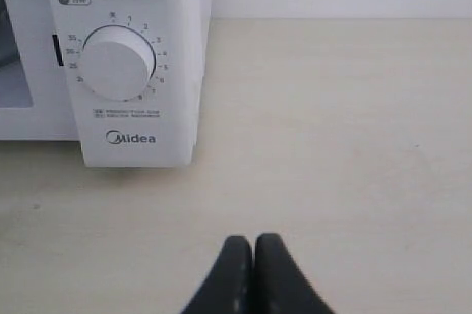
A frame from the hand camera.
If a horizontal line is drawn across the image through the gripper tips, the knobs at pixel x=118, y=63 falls above it.
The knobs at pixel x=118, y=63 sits 22.7 cm from the gripper's fingertips.
